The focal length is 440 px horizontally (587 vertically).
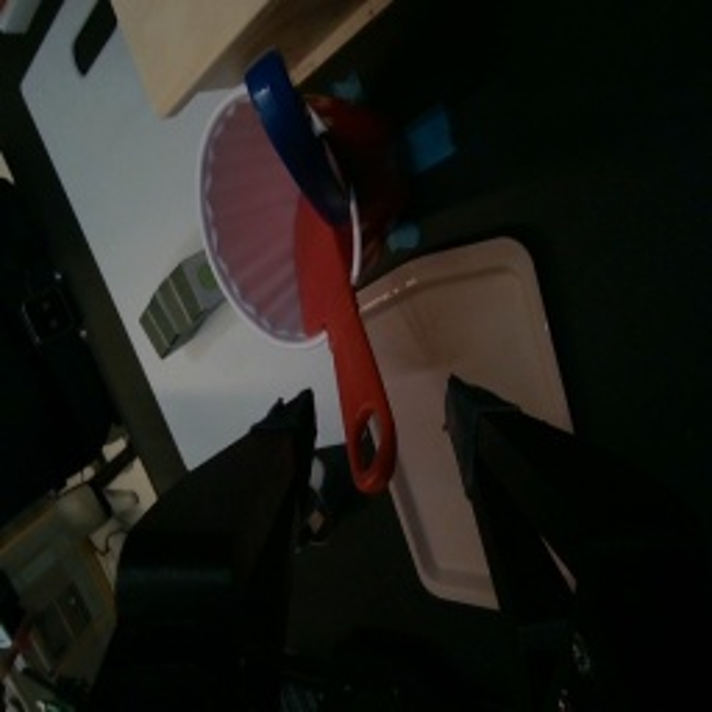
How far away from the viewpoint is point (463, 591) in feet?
1.214

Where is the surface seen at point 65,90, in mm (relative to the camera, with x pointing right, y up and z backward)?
(-281, 191, -413)

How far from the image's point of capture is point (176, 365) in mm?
478

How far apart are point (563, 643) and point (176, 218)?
401mm

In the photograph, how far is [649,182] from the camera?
0.218 metres

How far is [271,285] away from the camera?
224 millimetres

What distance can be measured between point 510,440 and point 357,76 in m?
0.230

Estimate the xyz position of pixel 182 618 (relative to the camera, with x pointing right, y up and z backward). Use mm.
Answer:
(-29, -32, -70)

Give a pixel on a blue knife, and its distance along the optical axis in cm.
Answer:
[287,112], 12.7 cm

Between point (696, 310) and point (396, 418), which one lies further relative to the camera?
point (396, 418)

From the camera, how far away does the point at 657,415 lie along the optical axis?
0.253 metres

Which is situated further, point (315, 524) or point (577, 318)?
point (315, 524)

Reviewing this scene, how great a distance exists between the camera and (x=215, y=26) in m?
0.178

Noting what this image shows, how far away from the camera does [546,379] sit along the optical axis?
27.6 centimetres

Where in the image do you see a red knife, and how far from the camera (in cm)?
(349, 307), 16.3 cm

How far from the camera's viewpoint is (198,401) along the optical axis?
0.481 meters

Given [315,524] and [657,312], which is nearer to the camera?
[657,312]

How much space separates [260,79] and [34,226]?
54.7cm

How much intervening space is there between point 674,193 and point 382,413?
18.6cm
